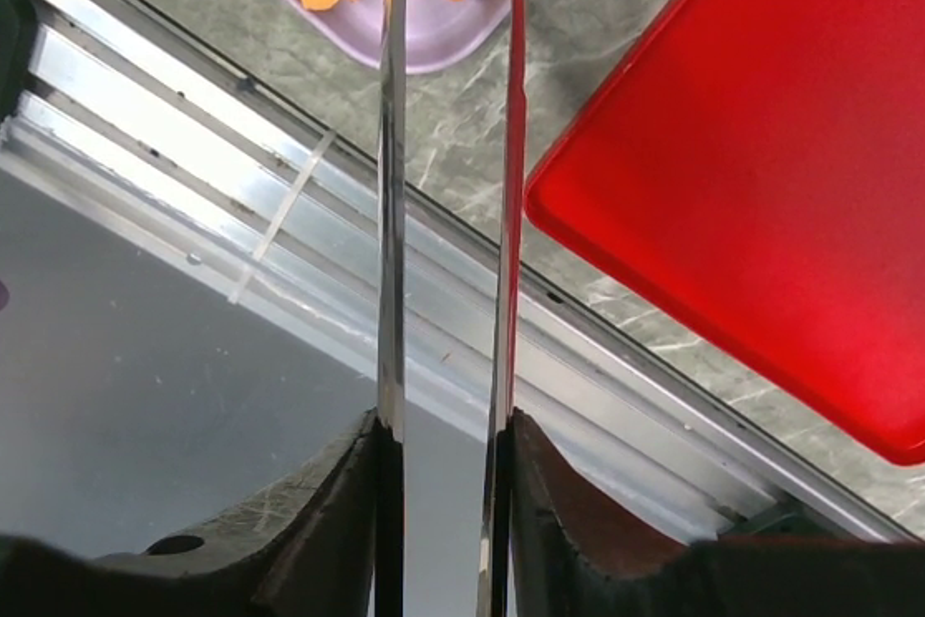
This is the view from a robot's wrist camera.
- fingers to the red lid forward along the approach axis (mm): 126
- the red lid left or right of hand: right
